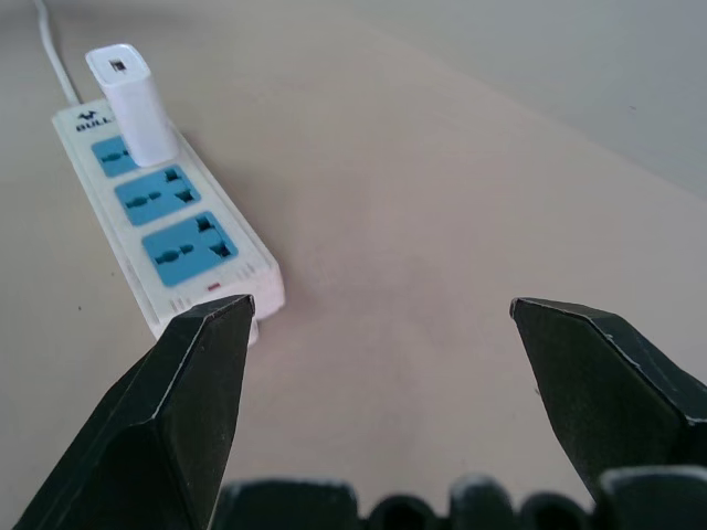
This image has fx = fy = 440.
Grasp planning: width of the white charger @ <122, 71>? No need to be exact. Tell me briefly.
For the white charger @ <122, 71>, the width is 0.02 m.
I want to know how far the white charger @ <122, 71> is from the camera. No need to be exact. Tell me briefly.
Relative to the camera, the white charger @ <122, 71> sits at a depth of 0.20 m.
